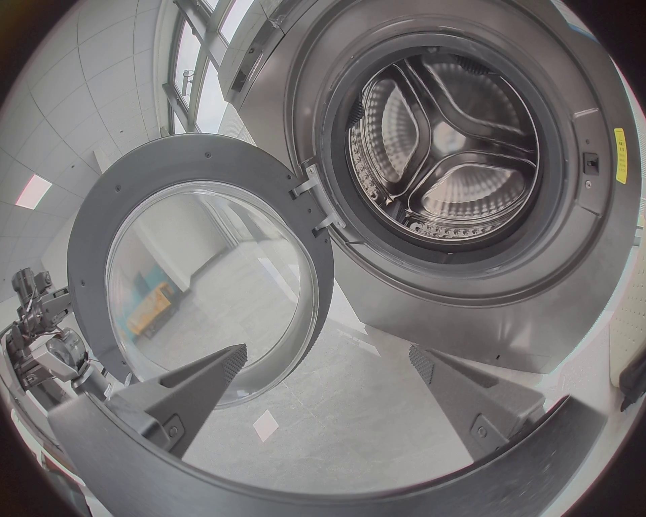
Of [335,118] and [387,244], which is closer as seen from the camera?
[335,118]

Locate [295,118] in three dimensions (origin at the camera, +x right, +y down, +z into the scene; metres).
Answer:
(-0.042, -0.212, 0.220)

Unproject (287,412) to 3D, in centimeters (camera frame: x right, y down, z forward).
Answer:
(-11.1, 48.7, 43.6)

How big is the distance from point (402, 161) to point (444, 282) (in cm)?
36.7

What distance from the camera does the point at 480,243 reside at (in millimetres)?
213

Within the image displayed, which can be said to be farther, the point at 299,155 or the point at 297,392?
the point at 297,392

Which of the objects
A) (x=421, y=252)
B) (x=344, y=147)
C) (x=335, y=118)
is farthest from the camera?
(x=421, y=252)

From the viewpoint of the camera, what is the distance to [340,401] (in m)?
0.410

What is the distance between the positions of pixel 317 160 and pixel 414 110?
31.2 cm

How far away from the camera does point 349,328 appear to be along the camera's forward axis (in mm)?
616

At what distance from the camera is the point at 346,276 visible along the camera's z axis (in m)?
0.424

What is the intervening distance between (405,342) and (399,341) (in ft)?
0.061

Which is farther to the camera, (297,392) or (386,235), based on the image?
(297,392)

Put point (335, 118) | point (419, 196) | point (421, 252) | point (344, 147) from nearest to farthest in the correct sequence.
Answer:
point (335, 118) < point (344, 147) < point (421, 252) < point (419, 196)

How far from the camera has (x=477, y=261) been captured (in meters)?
0.197

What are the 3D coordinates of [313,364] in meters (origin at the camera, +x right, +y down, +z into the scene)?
(-0.035, 0.372, 0.555)

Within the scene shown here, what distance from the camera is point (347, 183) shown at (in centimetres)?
28.2

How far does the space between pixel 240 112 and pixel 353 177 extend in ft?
0.869

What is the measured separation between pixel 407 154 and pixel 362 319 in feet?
1.694

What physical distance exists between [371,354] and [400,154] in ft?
1.972

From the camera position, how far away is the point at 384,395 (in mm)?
373

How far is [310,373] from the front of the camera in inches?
20.77

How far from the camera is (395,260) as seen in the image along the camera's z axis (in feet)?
0.935
